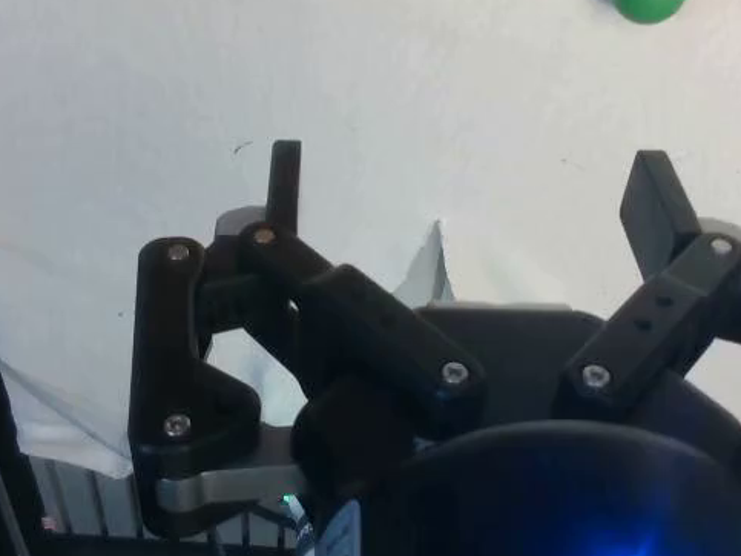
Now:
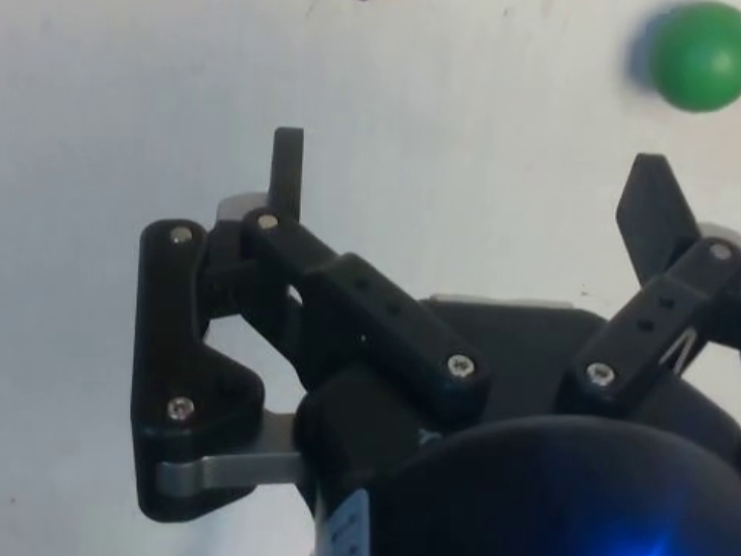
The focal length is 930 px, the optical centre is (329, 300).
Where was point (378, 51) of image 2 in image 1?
out of view
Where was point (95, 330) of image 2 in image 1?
[188, 185]
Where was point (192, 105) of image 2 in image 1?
[270, 12]
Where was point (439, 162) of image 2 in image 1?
[454, 57]
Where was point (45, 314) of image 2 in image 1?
[150, 171]
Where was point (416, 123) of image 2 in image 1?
[438, 28]
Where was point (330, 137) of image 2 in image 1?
[373, 38]
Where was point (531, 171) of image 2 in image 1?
[523, 65]
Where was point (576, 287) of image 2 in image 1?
[555, 156]
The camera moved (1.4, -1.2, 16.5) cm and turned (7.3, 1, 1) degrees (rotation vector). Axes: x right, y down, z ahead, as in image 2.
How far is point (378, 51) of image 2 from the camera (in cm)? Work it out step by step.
In image 1: out of view, so can't triangulate
Depth ~ 41.1 cm
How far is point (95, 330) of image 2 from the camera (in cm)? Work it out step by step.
In image 1: (188, 185)
Lens distortion: small
With the camera's turn undone = (188, 185) rotated by (-7.3, -1, -1) degrees = (171, 307)
Parallax in x = 171 - 95 = 76 px
Pixels from centre = 171 - 329 = -158 px
Depth = (focal length * move right - pixels from centre * move ahead) / parallax = (930 * 1.4 - (-158) * 16.5) / 76 = (1302 - (-2607)) / 76 = 3909 / 76 = 51.4 cm
